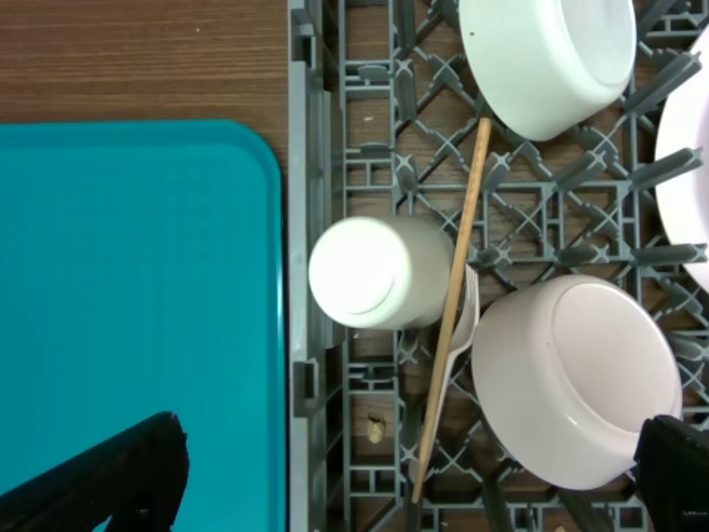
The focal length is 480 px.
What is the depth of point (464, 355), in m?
0.32
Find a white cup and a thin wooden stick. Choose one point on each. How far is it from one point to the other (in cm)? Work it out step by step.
White cup: pixel (380, 274), depth ≈ 23.8 cm
Thin wooden stick: pixel (452, 297), depth ≈ 28.8 cm
Gap across the image ≈ 4.3 cm
Depth gap = 28.8 - 23.8 = 5.0 cm
Straight-line distance = sqrt(gap across the image^2 + depth gap^2) = sqrt(4.3^2 + 5.0^2) = 6.6 cm
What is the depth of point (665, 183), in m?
0.31
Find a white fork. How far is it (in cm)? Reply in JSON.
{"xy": [460, 334], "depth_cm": 29.2}
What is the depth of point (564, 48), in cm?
23.6
